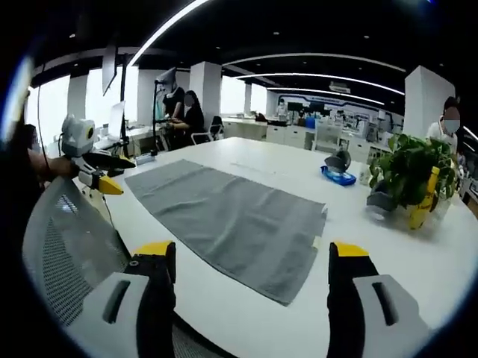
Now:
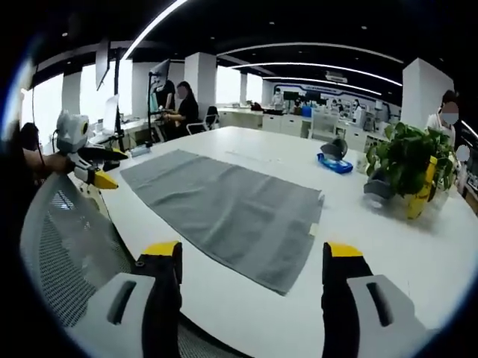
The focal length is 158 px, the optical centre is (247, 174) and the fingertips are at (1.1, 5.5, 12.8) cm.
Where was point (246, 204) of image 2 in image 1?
[251, 217]
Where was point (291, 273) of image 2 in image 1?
[293, 285]
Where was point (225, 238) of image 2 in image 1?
[229, 250]
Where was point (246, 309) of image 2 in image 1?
[248, 318]
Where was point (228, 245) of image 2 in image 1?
[232, 256]
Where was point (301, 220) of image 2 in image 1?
[304, 233]
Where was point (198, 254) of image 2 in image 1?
[202, 265]
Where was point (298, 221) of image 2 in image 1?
[301, 233]
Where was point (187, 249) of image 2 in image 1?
[191, 259]
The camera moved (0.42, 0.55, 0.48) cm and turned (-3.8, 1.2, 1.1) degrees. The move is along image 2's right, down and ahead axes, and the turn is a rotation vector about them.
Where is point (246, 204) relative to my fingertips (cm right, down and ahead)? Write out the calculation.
In image 1: (251, 217)
Lens distortion: small
Without the rotation = (251, 217) rotated by (3.8, -1.2, -1.1) degrees = (248, 206)
Parallax in x = 248 - 246 = 2 px, too small to triangulate
Depth by eye ≈ 38.1 cm
Right of the camera ≈ -0.3 cm
Down from the camera ≈ 7.5 cm
From the fingertips = (right, down, depth) - fingertips = (-0.3, 7.5, 38.1) - (1.1, 5.5, 12.8) = (-1.4, 2.0, 25.3) cm
Between the fingers? no
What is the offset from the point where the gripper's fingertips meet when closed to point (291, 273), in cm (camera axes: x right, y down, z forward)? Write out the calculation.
In image 1: (293, 285)
Lens distortion: too large to triangulate
Depth by eye ≈ 21.4 cm
Right of the camera ≈ 7.0 cm
Down from the camera ≈ 16.3 cm
From the fingertips = (right, down, depth) - fingertips = (7.0, 16.3, 21.4) - (1.1, 5.5, 12.8) = (5.9, 10.8, 8.6) cm
Between the fingers? no
